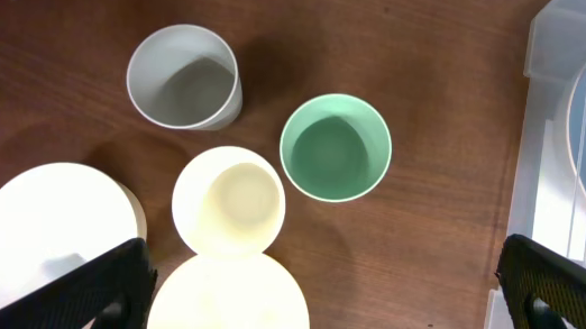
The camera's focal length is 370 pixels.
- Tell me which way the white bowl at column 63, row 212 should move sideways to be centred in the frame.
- right
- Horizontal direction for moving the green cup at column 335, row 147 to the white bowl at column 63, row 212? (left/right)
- left
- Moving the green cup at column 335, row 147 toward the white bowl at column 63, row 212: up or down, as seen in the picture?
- down
